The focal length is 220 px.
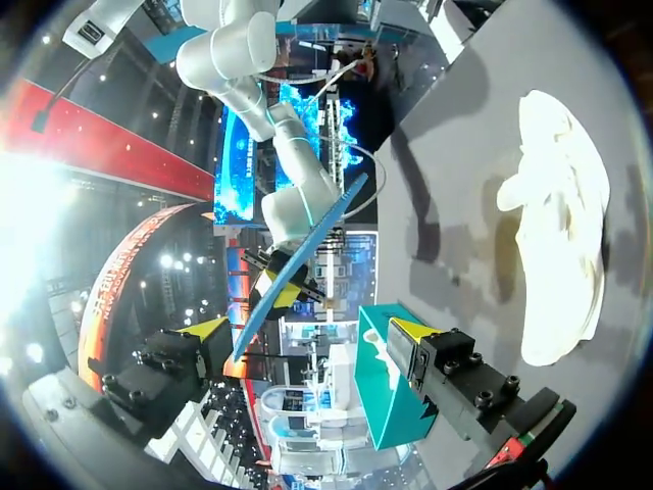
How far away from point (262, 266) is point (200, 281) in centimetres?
596.9

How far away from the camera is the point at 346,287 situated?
17.109 feet

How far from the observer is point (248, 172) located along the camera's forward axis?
249.5 cm

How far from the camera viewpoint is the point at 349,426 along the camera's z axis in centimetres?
383.9

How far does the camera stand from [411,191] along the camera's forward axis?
592 millimetres

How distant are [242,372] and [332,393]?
128.25 inches

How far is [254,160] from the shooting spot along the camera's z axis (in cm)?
252.2

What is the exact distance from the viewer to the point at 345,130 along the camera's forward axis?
2.360 metres

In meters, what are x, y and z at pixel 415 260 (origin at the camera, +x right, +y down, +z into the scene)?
(0.275, 0.047, 0.577)

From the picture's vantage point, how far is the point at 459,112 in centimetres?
30.7

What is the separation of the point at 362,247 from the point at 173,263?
4.586 meters

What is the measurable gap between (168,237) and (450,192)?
5256 mm

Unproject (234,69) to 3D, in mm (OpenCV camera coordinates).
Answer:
(-151, -308, 266)

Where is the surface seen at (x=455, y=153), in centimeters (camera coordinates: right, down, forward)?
(28.1, -18.8, 35.5)

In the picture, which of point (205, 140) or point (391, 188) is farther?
point (205, 140)

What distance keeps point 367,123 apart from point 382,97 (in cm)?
70.2

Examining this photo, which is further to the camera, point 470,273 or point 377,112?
point 377,112

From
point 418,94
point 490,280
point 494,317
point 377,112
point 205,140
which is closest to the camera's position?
point 494,317

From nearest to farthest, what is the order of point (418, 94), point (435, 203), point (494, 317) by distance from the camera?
point (494, 317) < point (435, 203) < point (418, 94)

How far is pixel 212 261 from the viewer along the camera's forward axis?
18.739 feet

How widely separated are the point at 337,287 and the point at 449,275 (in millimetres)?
4965

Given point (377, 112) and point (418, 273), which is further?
point (377, 112)

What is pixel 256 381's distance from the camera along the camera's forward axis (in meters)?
5.640
